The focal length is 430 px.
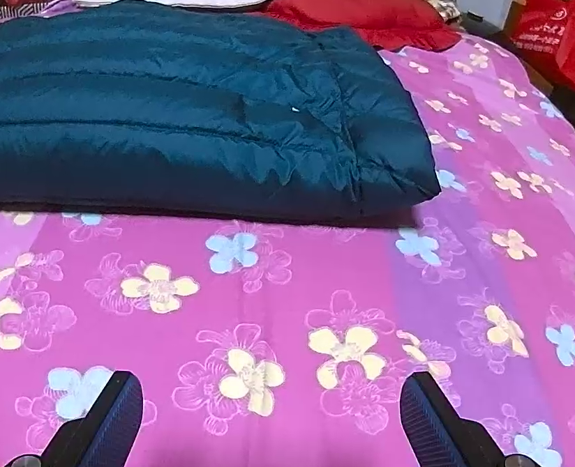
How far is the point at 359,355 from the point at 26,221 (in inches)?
9.91

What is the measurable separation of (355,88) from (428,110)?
0.744ft

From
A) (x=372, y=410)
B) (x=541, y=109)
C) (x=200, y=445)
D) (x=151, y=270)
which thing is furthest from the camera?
(x=541, y=109)

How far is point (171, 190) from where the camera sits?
28.4cm

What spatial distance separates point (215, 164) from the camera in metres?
0.278

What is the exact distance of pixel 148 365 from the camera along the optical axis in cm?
21.6

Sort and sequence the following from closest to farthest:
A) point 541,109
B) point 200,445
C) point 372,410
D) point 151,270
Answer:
1. point 200,445
2. point 372,410
3. point 151,270
4. point 541,109

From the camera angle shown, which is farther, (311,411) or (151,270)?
(151,270)

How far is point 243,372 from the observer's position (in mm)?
223

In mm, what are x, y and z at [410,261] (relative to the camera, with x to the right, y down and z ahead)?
(91, 20, 309)

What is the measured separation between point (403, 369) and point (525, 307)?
130 mm

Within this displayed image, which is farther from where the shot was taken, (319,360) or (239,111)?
(239,111)

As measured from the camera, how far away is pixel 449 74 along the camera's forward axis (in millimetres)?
661

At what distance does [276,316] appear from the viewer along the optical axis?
0.255m

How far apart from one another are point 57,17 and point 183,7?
398mm

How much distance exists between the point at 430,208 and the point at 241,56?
207 mm

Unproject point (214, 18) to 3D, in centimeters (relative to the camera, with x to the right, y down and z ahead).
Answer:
(-7.0, -21.8, 39.1)

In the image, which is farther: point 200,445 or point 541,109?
point 541,109

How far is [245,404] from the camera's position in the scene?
0.209 meters

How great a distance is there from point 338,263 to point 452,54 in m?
0.641

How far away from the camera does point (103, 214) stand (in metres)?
0.295

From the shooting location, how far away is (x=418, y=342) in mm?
255

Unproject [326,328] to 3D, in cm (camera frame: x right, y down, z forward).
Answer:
(2.4, 5.7, 25.4)
